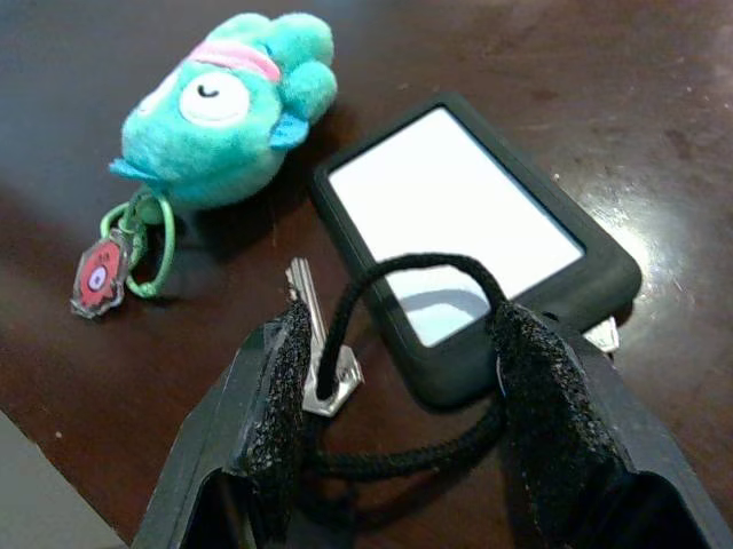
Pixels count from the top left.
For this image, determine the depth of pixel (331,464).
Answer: Estimated at 0.105 meters.
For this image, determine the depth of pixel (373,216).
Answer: Estimated at 0.152 meters.
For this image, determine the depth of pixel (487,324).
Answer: Estimated at 0.117 meters.
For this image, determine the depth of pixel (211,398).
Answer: Estimated at 0.077 meters.
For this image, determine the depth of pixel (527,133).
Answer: Estimated at 0.161 meters.
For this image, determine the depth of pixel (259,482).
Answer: Estimated at 0.067 meters.
